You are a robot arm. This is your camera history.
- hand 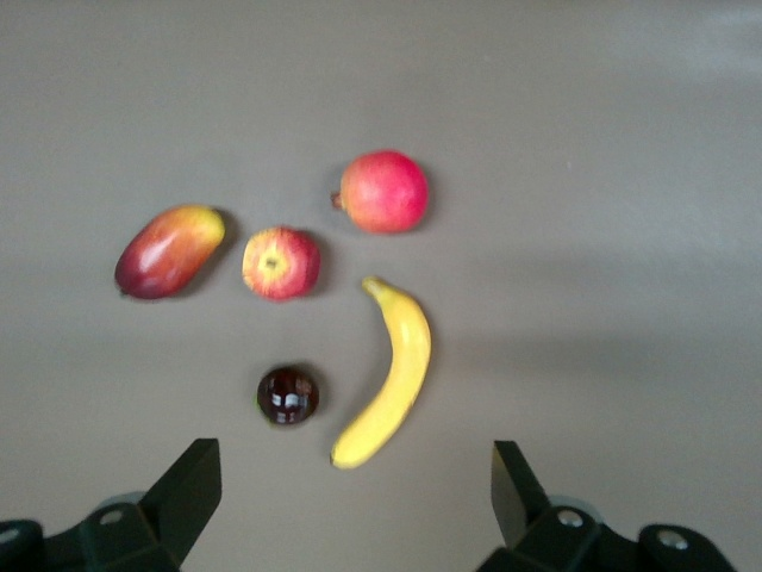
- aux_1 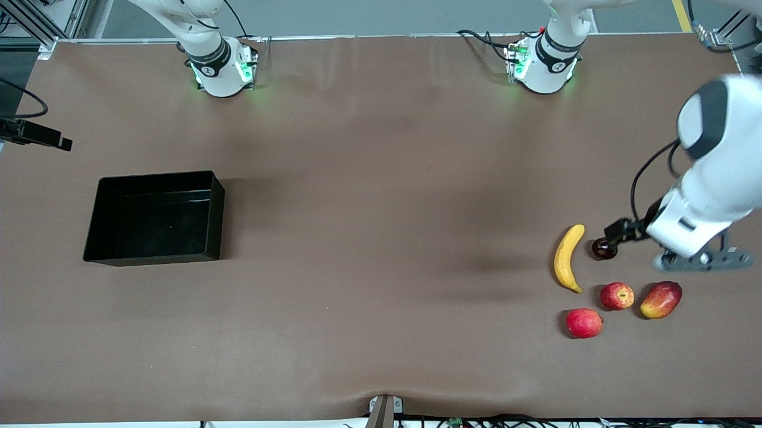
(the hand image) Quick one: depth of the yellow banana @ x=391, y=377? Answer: 44.0 centimetres
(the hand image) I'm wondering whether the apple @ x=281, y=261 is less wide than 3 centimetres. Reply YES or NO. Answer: NO
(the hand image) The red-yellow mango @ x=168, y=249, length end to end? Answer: 11.9 centimetres
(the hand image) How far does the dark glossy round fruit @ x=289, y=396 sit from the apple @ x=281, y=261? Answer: 12.8 centimetres
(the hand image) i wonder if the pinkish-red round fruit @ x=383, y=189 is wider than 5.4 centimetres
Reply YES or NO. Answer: YES
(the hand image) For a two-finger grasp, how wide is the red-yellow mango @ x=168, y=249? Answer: 6.2 centimetres
